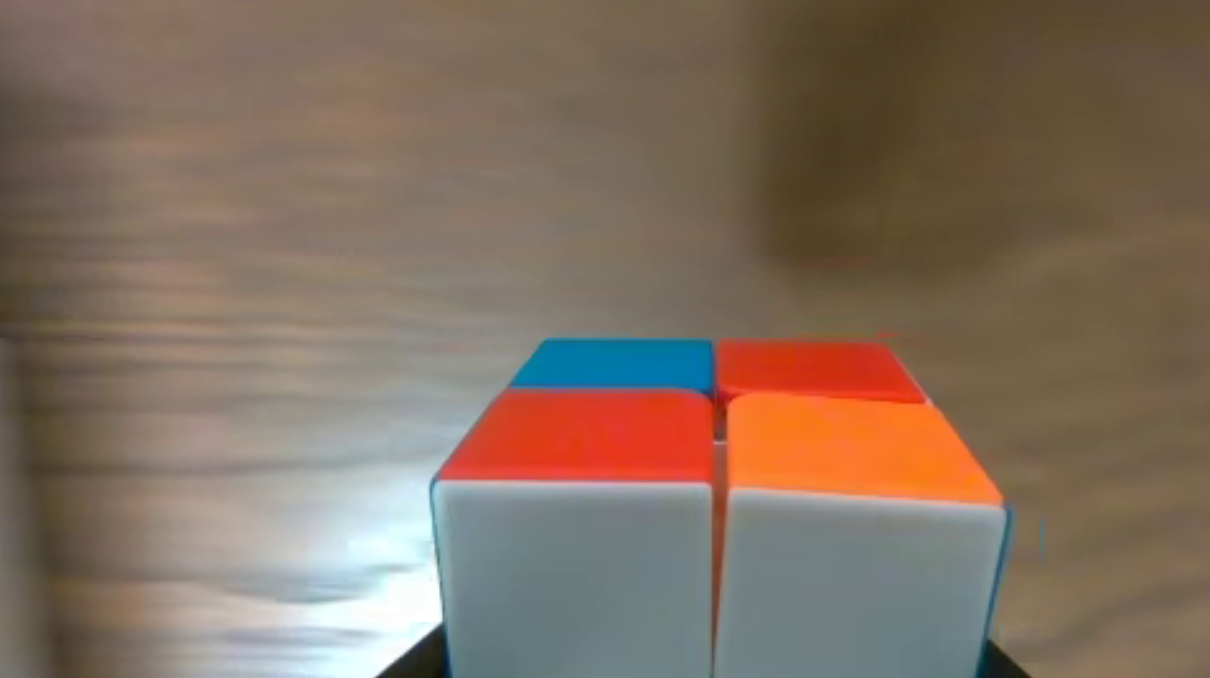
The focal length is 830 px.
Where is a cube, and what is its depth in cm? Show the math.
Pixel: (863, 504)
Edge pixels: (721, 556), (995, 573)
Apparent size = √((995 - 721)² + (573 - 556)²) = 275 px
True size ≈ 2.5 cm
Distance = focal length · true size / apparent size = 830 · 2.5 / 275 = 7.5 cm
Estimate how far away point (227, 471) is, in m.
0.216
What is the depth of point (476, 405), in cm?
20.8
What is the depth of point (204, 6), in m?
0.191
